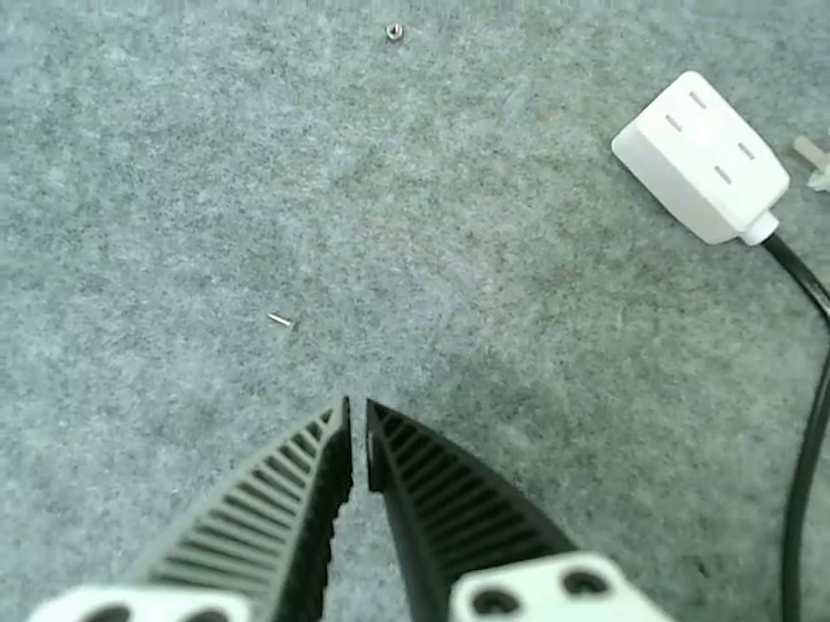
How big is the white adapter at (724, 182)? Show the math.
True size ≈ 5.0 cm
Opposite edges: (648, 106), (773, 231)
Size in pixels = √((773 − 648)² + (231 − 106)²) = 177 px
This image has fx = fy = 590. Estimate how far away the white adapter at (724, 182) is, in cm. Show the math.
Distance = focal length × true size ÷ size in pixels = 590 × 5.0 ÷ 177 = 16.7 cm
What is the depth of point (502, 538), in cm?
8.4
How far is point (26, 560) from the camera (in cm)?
14.9
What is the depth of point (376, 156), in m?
0.174
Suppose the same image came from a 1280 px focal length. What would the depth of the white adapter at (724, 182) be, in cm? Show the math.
Distance = focal length × true size ÷ size in pixels = 1280 × 5.0 ÷ 177 = 36.2 cm
